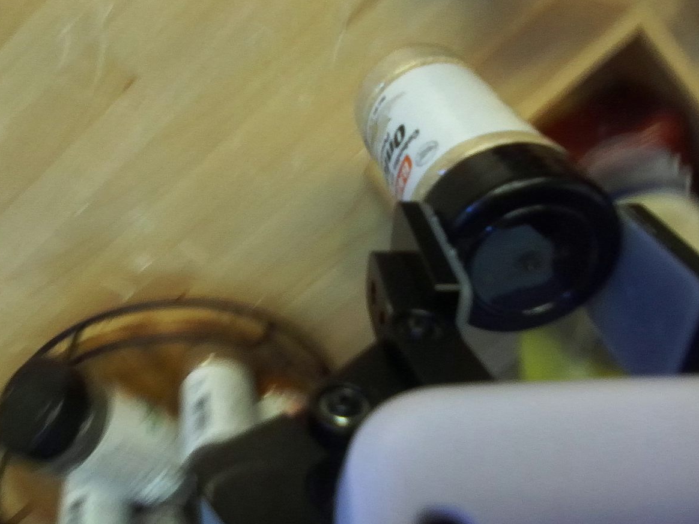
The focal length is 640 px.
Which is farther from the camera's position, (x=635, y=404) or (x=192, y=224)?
(x=192, y=224)

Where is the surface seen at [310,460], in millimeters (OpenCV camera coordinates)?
(-6, 30, 98)

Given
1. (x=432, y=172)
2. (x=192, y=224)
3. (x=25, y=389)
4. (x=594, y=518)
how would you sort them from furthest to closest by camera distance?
1. (x=192, y=224)
2. (x=25, y=389)
3. (x=432, y=172)
4. (x=594, y=518)

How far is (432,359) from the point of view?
10.8cm

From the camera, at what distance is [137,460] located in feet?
1.095

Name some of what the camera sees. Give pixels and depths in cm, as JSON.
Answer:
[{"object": "white-labelled spice jar", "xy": [444, 120], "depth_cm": 17.9}]

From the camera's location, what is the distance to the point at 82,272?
0.365 meters

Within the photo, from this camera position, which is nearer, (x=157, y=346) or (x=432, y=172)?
(x=432, y=172)

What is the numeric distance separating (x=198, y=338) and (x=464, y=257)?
258 millimetres

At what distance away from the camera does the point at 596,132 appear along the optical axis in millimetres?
346

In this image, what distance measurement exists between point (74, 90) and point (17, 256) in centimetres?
10.8

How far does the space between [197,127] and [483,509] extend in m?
0.300

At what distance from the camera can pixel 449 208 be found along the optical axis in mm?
156

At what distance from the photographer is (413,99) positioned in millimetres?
194

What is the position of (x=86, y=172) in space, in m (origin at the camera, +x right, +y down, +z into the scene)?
(-0.146, -0.049, 0.333)

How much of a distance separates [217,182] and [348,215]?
8.4 cm

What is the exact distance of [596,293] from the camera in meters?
0.164

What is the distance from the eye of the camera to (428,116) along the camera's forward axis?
0.184 m
